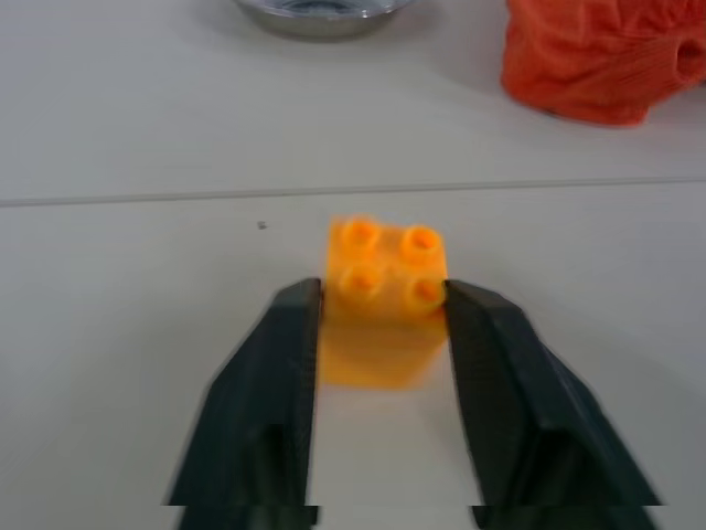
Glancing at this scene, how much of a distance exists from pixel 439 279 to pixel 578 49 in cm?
19.5

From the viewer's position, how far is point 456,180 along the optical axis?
0.646 feet

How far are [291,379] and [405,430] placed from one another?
1.96 inches

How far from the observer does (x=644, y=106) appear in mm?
220

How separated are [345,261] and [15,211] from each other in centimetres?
15.3

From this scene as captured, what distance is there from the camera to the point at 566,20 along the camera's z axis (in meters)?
0.23

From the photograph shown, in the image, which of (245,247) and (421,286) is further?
(245,247)

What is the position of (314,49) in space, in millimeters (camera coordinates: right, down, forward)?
(-24, -144, 286)

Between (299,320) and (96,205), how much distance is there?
14.5cm

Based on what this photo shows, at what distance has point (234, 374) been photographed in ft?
0.23

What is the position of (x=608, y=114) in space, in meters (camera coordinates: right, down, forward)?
(0.136, -0.081, 0.227)

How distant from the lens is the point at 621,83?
0.704 ft

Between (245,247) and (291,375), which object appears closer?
(291,375)

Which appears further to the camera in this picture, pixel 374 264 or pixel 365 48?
pixel 365 48

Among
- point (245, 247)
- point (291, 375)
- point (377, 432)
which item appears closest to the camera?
point (291, 375)

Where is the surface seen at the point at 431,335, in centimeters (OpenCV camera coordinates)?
(2.0, 1.7, 10.8)

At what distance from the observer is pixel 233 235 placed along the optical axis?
16.9cm

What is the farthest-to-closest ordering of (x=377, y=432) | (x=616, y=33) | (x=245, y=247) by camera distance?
1. (x=616, y=33)
2. (x=245, y=247)
3. (x=377, y=432)

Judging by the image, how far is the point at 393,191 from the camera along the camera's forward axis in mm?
190

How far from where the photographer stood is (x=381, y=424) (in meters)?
0.11

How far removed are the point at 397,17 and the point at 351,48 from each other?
6.6 cm

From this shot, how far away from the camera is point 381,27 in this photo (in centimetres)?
30.9
